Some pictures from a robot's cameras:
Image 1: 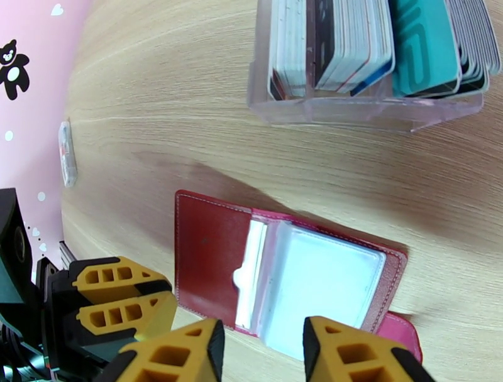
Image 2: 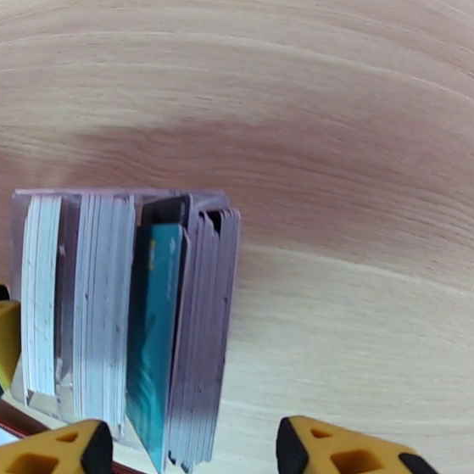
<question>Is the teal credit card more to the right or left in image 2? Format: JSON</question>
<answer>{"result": "left"}</answer>
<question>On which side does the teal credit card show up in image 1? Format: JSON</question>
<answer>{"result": "right"}</answer>
